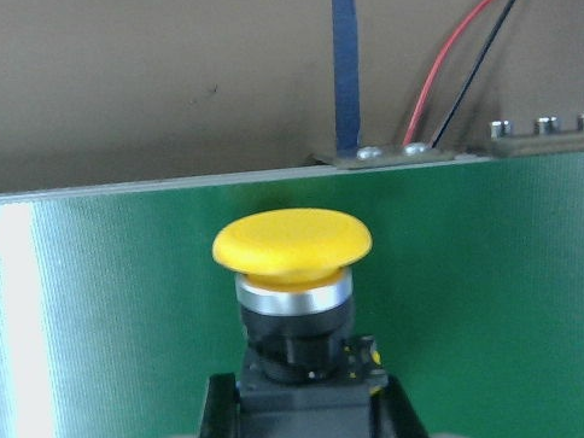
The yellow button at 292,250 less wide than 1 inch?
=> Nope.
